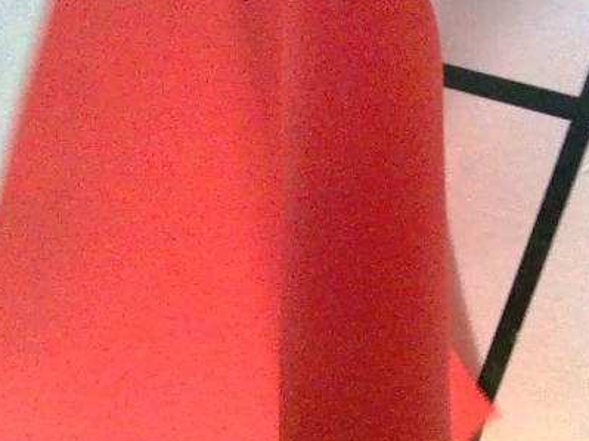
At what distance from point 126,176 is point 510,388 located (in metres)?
0.088

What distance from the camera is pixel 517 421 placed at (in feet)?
0.326

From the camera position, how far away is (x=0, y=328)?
0.146 meters

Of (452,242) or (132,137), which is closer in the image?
(452,242)

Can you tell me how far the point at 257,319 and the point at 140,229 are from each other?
0.032 meters

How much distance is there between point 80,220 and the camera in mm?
134

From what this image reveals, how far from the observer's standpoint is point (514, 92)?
0.096 meters

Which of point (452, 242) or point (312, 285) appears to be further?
point (452, 242)

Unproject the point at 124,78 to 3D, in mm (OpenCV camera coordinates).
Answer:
(-35, -29, 126)

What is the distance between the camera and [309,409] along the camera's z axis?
5.6cm

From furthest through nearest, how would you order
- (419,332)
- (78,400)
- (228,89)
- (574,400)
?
(78,400), (228,89), (574,400), (419,332)

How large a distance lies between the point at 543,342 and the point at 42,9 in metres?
0.124

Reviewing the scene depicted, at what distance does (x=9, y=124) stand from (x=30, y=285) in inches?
1.46

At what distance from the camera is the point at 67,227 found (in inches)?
5.33

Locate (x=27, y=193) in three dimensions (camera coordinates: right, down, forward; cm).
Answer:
(-6.1, -0.6, 13.9)

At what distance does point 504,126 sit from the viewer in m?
0.097

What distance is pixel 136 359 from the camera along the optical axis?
5.14 inches

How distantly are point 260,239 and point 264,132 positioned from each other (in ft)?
0.069

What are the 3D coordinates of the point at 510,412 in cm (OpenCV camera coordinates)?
(3.9, 3.4, 10.0)

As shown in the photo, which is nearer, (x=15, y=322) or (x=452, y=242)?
(x=452, y=242)

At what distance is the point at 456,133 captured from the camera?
0.330 feet

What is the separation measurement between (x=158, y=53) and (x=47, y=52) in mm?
28

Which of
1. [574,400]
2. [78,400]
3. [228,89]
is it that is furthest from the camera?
[78,400]
